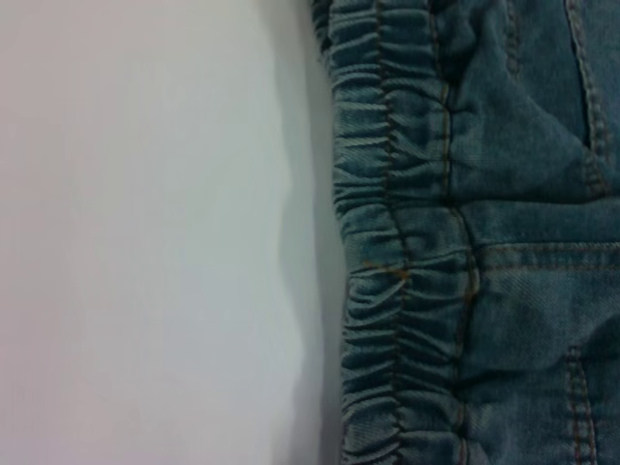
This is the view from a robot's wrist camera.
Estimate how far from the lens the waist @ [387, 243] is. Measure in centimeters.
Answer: 19.8 cm.
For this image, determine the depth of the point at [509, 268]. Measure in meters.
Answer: 0.204 m.
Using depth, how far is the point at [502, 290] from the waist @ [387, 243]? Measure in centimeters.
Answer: 4.2 cm.
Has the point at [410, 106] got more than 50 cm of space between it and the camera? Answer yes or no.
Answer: No.
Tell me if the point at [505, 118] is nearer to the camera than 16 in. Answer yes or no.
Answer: Yes.
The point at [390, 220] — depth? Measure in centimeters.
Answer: 20.1 cm.
